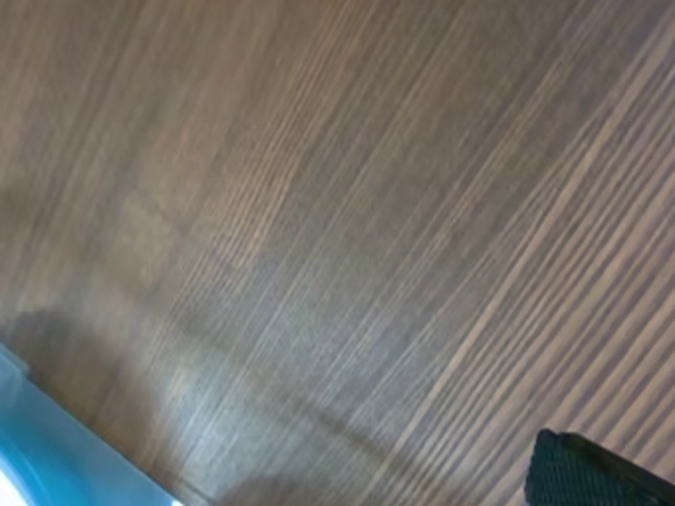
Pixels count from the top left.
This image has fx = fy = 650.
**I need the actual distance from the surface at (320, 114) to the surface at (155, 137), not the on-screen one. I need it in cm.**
10.9 cm or so.

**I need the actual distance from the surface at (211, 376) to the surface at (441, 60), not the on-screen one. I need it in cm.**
22.4 cm or so.

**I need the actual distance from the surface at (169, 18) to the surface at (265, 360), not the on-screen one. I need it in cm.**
21.2 cm or so.

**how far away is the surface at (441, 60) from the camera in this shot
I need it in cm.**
Approximately 32.5 cm.

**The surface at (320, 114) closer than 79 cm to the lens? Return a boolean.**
true

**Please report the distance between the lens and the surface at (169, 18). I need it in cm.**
About 37.3 cm.

